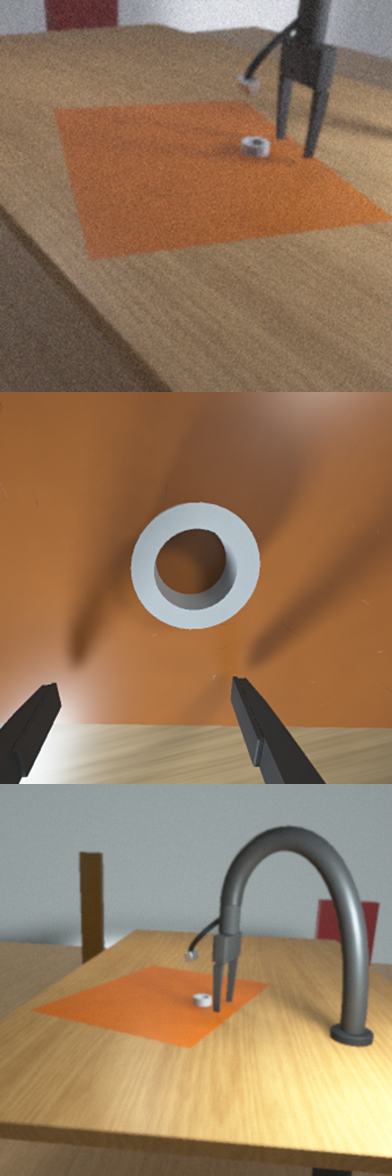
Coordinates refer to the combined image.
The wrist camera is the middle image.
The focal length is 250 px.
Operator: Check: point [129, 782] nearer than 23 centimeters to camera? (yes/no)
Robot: Yes.
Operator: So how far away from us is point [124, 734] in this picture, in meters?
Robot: About 0.145 meters.
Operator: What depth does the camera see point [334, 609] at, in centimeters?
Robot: I'd say 13.3 centimeters.
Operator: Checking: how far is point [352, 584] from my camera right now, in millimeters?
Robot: Close to 129 millimeters.
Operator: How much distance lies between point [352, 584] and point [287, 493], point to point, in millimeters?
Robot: 55 millimeters
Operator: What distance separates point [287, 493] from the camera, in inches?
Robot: That's 4.4 inches.
